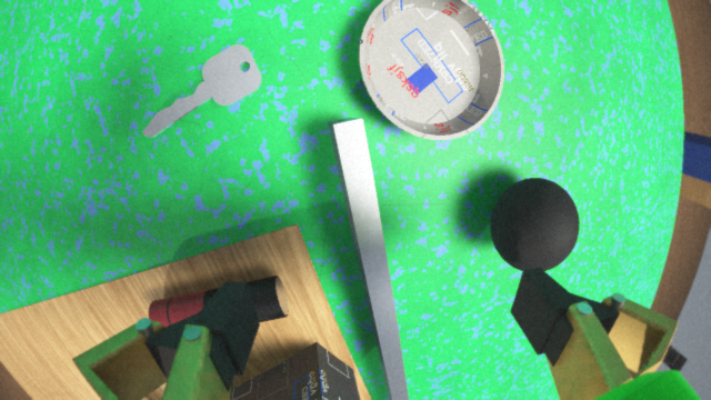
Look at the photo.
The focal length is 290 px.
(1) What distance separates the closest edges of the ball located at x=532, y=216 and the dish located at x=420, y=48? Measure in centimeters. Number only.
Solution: 3
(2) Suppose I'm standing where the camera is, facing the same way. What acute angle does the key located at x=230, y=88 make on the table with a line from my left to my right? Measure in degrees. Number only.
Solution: 25
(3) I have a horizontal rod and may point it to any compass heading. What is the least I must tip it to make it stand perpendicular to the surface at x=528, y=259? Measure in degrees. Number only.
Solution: 40
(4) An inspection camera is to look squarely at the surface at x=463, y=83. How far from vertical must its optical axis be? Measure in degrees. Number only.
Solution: 0
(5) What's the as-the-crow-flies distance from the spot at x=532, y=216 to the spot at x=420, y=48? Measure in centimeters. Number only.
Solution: 8
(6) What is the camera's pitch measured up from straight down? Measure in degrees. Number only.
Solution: 20
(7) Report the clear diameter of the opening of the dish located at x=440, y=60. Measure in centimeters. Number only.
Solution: 6
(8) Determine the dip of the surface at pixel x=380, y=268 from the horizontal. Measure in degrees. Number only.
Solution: 0
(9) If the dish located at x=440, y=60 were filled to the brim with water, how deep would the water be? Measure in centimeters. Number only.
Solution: 1
